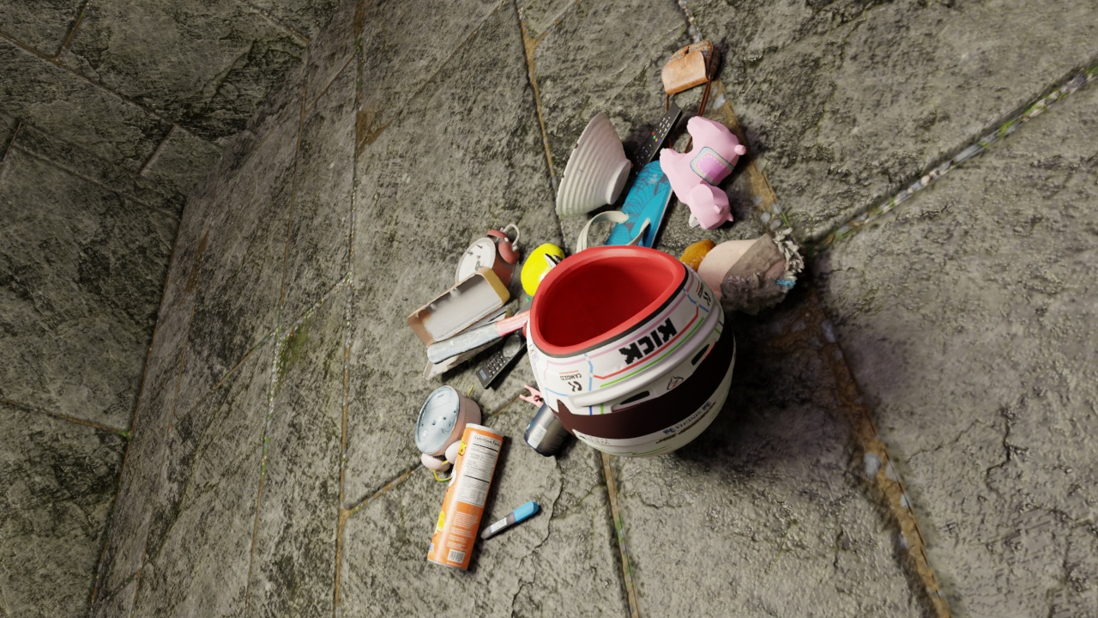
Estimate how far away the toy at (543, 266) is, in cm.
130.5
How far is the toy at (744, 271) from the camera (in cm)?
97.7
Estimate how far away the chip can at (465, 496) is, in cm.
120.9
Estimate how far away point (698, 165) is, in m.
1.054
